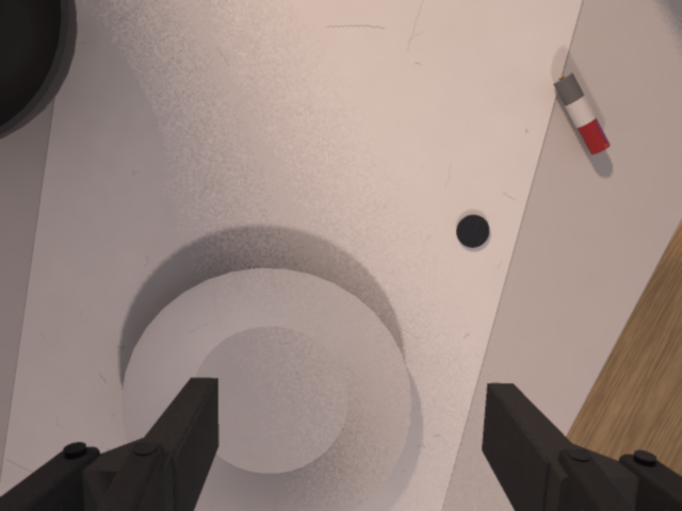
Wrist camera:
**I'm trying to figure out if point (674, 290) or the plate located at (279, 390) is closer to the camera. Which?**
The plate located at (279, 390) is nearer the lens.

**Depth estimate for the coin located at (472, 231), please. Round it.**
28 cm.

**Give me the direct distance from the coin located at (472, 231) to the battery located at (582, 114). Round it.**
I'd say 8 cm.

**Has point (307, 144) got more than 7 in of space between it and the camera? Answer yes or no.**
Yes.

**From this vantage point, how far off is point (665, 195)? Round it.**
Close to 29 cm.

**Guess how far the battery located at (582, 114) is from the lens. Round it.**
It's roughly 27 cm from the lens.

